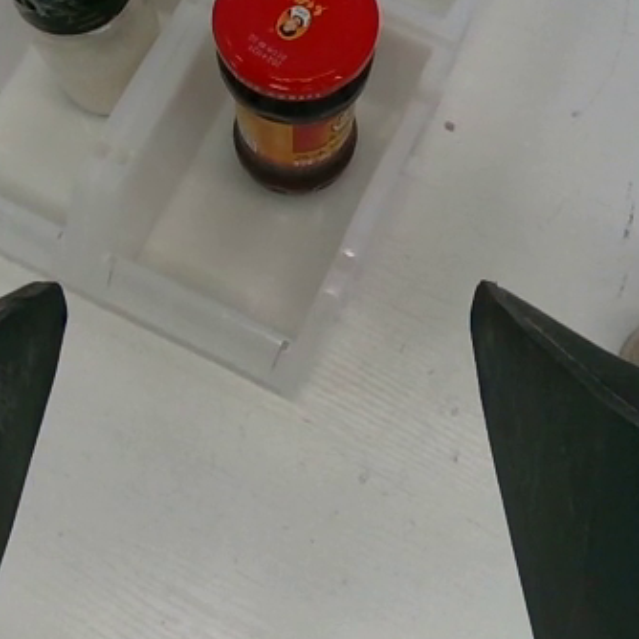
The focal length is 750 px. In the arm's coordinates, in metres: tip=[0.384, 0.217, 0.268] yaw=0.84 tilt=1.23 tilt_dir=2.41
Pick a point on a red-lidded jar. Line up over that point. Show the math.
Red-lidded jar: at (293, 12)
Where the gripper would land: (291, 416)
Gap right in the image ≈ 0.002 m
Gap up in the image ≈ 0.142 m
Image right, in the arm's axes = (cos(yaw), sin(yaw)) = (cos(0.84), sin(0.84)) = (0.667, 0.745)
Image up, in the arm's axes = (-sin(yaw), cos(yaw)) = (-0.745, 0.667)
Move = gap right × image right + gap up × image up = 0.002 × (0.667, 0.745) + 0.142 × (-0.745, 0.667) = (-0.104, 0.096) m
Goal = tip + move = (0.384, 0.217) + (-0.104, 0.096) = (0.280, 0.313) m
Length of the move = √((-0.104)² + 0.096²) = 0.142 m
Already lined up (within 0.02 m)? 0.142 ≥ 0.02, so no
